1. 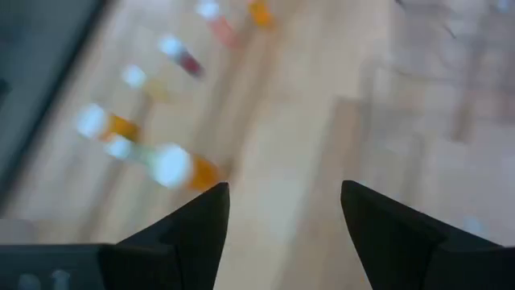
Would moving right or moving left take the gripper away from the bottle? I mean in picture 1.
Right
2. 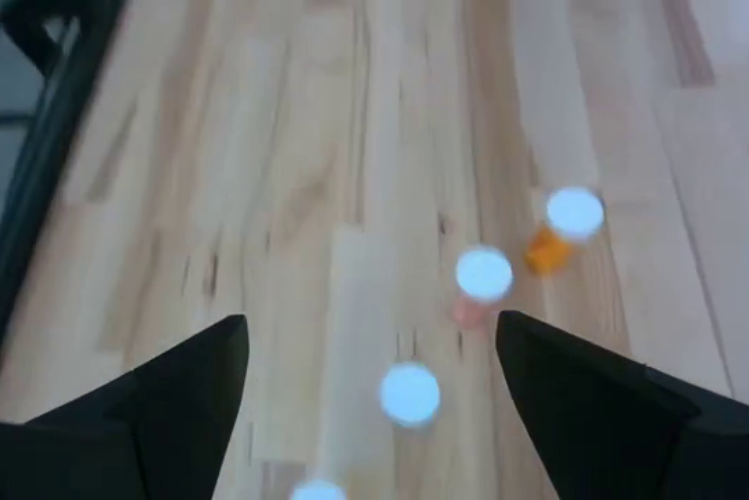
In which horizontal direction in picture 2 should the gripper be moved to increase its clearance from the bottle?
Left
